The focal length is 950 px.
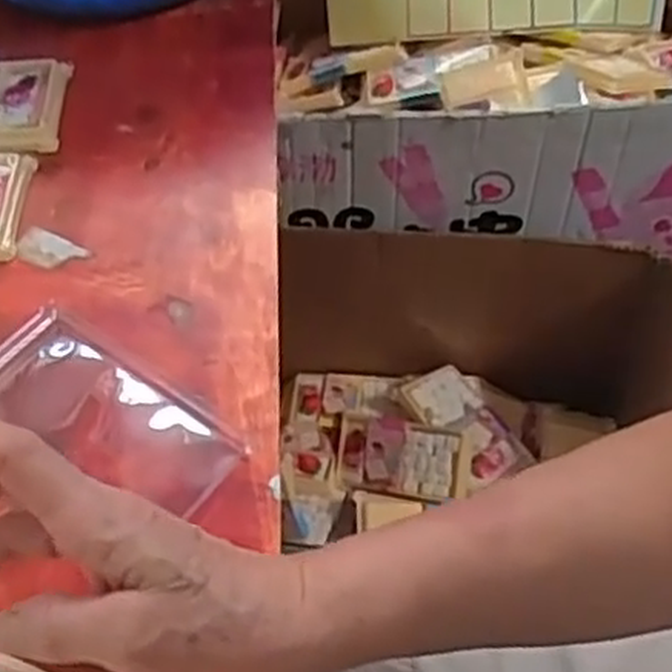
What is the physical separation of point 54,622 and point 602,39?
2.700 ft

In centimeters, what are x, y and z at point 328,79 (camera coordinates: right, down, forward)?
(-1.0, -26.4, 98.3)

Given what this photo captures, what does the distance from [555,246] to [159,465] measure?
48.6 cm

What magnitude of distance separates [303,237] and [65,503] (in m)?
0.568

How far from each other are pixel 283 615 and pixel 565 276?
58.9 centimetres

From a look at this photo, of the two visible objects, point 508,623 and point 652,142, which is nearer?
point 508,623

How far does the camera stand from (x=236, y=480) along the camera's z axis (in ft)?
1.448

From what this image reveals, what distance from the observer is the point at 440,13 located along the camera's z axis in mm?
1076

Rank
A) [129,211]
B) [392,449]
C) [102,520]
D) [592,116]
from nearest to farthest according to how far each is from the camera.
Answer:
1. [102,520]
2. [129,211]
3. [592,116]
4. [392,449]

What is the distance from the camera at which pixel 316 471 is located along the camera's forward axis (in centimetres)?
95.9

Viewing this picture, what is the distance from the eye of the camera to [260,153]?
0.566 m

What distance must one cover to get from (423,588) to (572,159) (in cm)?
53.8

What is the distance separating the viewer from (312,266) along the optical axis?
0.885 m

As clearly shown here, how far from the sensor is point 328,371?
3.324ft

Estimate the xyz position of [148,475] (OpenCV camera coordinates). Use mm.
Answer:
(-89, 66, 445)

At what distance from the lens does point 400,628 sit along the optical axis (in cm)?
33.5

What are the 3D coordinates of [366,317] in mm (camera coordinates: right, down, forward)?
(28, -18, 940)

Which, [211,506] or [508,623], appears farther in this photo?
[211,506]

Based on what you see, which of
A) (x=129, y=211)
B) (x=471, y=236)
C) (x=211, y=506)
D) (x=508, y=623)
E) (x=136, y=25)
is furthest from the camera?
(x=471, y=236)

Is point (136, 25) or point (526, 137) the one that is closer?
point (136, 25)

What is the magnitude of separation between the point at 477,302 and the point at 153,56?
0.405 m

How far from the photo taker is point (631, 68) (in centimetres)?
92.3

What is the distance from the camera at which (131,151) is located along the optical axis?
57.2 cm
